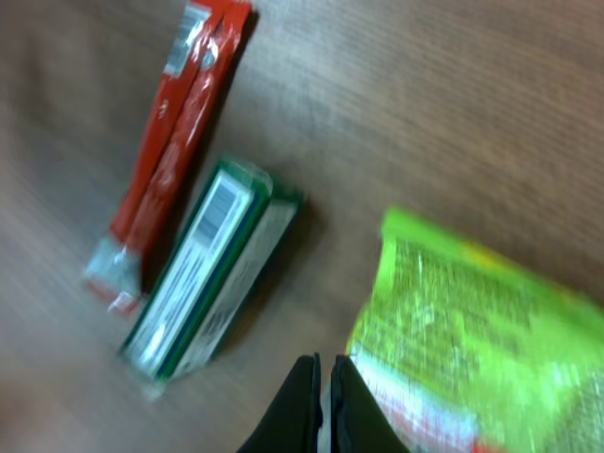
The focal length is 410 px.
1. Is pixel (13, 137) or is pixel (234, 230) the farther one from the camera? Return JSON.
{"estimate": "pixel (13, 137)"}
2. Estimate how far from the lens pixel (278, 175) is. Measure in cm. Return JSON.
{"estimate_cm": 17.9}
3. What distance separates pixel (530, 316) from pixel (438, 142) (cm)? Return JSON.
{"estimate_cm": 7.0}
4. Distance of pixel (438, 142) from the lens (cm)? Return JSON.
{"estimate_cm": 15.3}
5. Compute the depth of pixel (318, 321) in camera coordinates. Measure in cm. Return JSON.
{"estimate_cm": 17.4}
